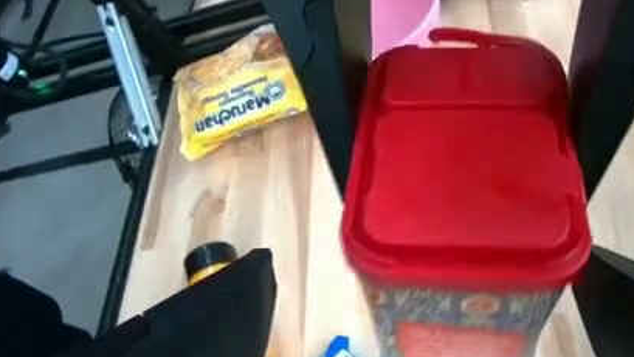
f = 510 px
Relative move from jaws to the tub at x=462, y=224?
3 millimeters right; 18 millimeters up; 12 millimeters back
